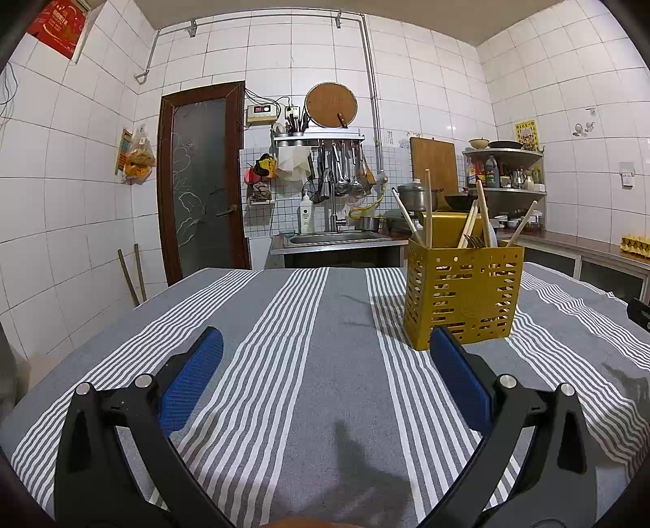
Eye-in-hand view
**Question:** How far does the yellow perforated utensil holder at (463, 295) lie from the point of view of this shot?
**Answer:** 266 millimetres

**Question:** What is the true 3D distance from the grey striped tablecloth at (317, 366) to the yellow perforated utensil holder at (463, 295)?
**Answer:** 191 millimetres

**Question:** distance point (170, 232) and the door at (203, 183)
**Answer:** 420 millimetres

**Question:** How far does the grey striped tablecloth at (317, 366) lie from the point of view of this shot?
**Answer:** 265 millimetres

**Question:** Order the door at (203, 183) and point (360, 299) by distance to the camera: which is closest?
**Answer:** Point (360, 299)

**Question:** Quick one: depth of point (366, 137)?
**Answer:** 1612 millimetres

**Question:** Estimate depth: point (395, 82).
**Answer:** 1562 millimetres

**Question:** Measure how far point (347, 457) and point (366, 137) are from each other.
**Answer:** 1804 millimetres

